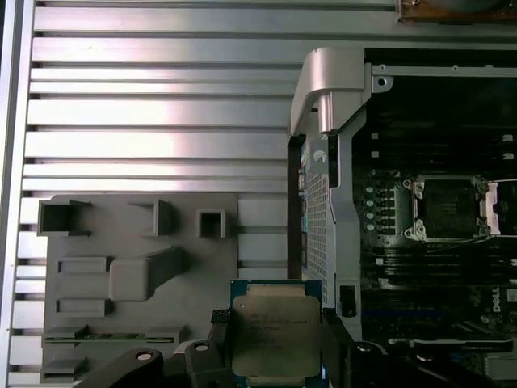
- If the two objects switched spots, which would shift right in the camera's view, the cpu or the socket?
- The cpu.
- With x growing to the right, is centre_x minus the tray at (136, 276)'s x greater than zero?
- Yes.
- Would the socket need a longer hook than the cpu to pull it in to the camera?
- Yes.
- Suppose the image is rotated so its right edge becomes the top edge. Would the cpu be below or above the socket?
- Below.
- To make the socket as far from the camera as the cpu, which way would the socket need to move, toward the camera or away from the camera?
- Toward the camera.
